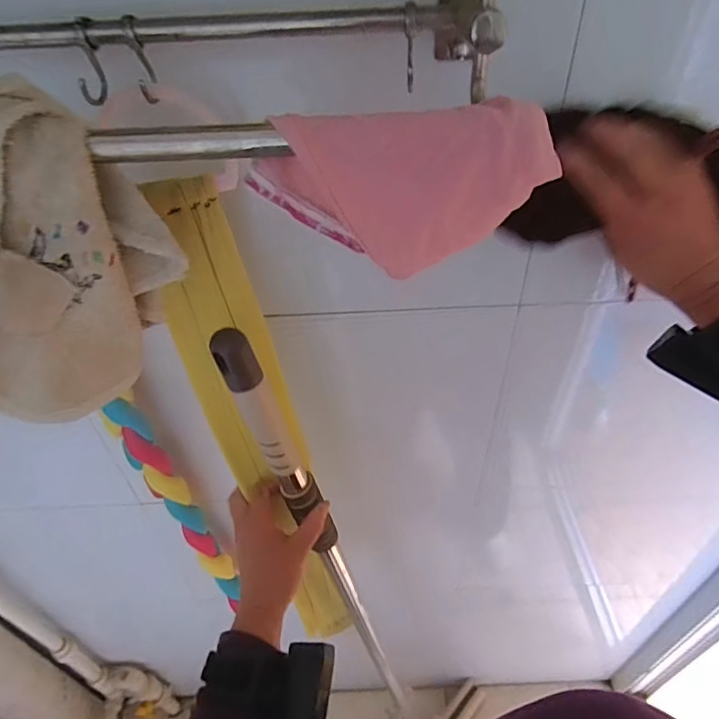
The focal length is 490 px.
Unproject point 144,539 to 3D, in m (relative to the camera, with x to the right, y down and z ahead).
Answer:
(-0.482, 0.405, 1.101)

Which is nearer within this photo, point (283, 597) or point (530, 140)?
point (530, 140)

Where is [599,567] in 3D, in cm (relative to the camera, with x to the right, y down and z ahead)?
(74.9, 65.0, 153.3)

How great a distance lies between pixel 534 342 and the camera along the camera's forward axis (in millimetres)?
1544

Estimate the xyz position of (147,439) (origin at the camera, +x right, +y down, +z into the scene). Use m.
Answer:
(-0.217, 0.082, 0.503)

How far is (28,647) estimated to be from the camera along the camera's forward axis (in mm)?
862

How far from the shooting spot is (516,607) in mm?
1316

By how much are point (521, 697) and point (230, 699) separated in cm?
109.0

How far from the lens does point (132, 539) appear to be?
1.086 metres

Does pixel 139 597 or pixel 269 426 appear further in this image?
pixel 139 597

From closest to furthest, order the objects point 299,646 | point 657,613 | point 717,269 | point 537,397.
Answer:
point 717,269, point 299,646, point 657,613, point 537,397

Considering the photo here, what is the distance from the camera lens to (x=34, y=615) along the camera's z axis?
0.862 metres

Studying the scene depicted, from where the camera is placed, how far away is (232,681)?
0.384m

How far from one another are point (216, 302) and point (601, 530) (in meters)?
1.588

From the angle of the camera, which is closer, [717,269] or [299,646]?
[717,269]

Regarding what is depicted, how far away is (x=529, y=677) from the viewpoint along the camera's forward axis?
121.7 centimetres

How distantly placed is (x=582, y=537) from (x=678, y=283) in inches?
55.91

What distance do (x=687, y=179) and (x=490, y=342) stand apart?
127.8 centimetres

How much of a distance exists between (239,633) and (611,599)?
1.357 m

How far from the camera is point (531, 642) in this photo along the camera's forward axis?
4.164 ft

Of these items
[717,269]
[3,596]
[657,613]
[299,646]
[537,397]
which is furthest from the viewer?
[537,397]

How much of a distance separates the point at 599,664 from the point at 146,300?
4.785 ft

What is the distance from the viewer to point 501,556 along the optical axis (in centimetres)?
137.5
